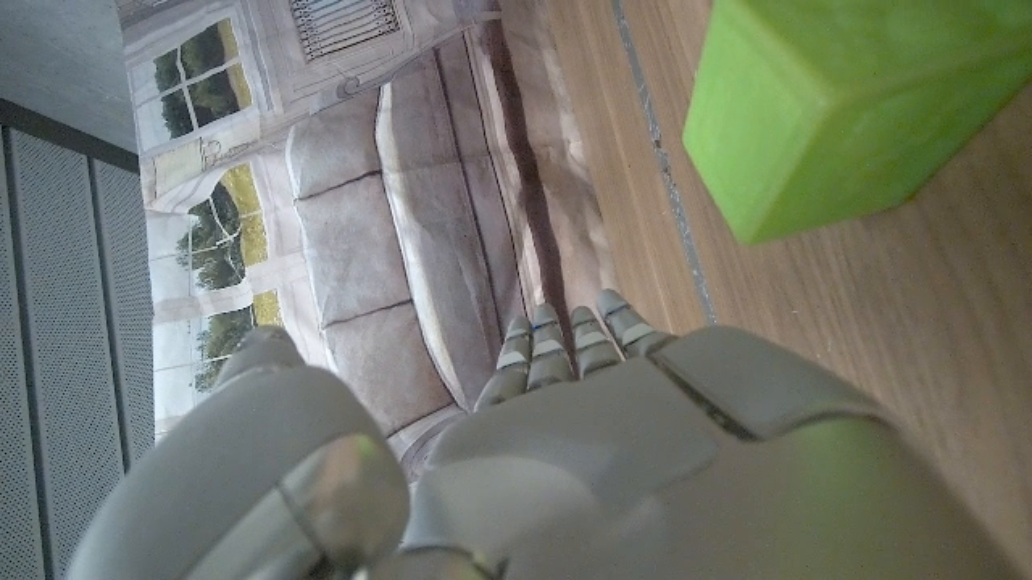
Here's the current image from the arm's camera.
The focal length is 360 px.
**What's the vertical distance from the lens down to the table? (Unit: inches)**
The camera is at 5.1 inches.

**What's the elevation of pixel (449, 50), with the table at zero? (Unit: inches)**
It's 6.8 inches up.

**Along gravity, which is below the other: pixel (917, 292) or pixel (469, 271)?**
Pixel (917, 292) is lower.

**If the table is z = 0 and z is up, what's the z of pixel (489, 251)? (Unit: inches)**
Its height is 7.2 inches.

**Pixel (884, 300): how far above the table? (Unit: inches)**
Its height is 0.0 inches.

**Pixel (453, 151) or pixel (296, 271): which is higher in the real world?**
Pixel (296, 271) is higher.

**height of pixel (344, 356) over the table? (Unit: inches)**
Its height is 16.9 inches.

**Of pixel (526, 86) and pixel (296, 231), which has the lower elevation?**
It's pixel (526, 86).

